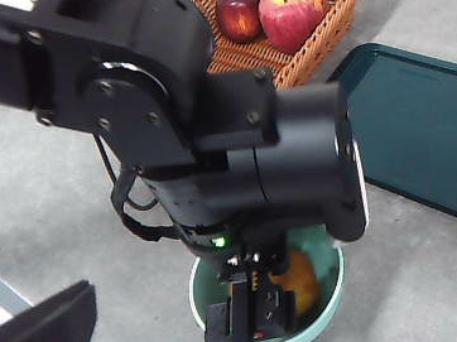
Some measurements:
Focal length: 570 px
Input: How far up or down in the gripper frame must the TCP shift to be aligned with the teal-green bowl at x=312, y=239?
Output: down: 5.8 inches
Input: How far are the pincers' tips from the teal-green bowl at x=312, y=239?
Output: 12.9 inches
